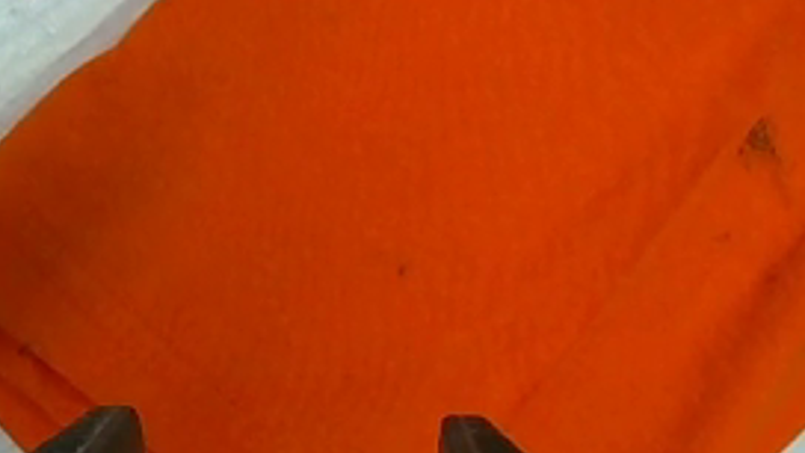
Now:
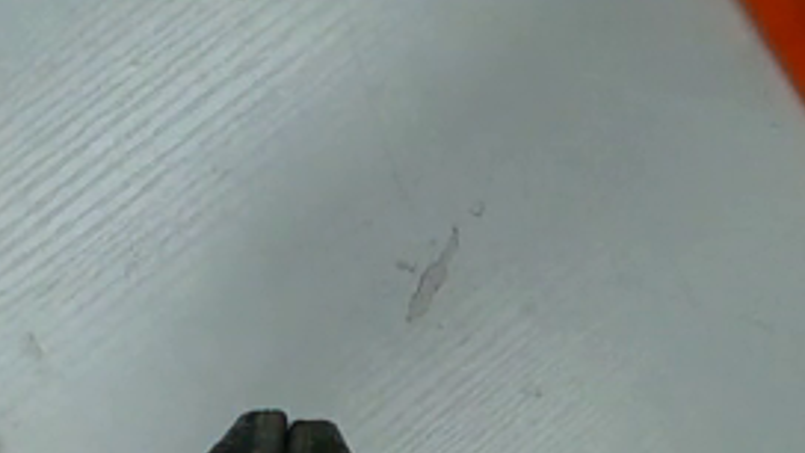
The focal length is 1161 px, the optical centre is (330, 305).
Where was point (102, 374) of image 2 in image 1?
[95, 18]
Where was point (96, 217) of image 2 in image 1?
out of view
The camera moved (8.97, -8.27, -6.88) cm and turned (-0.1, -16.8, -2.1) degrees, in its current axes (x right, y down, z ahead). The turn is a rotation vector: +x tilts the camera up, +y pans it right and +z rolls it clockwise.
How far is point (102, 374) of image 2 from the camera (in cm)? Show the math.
Match in image 1: (95, 18)
Lens distortion: small
Corrected for the turn = (95, 18) rotated by (0.1, 16.8, 2.1) degrees = (449, 18)
Parallax in y = 18 - 374 = -356 px
Pixels from centre = 18 - 305 = -287 px
Depth = (focal length * move down - pixels from centre * move ahead) / parallax = (1161 * (-8.27) - (-287) * (-6.88)) / (-356) = (-9601.47 - 1974.56) / (-356) = -11576.03 / (-356) = 32.5 cm
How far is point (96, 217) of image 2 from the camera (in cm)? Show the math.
Match in image 1: out of view, so can't triangulate
Depth ≈ 31.8 cm
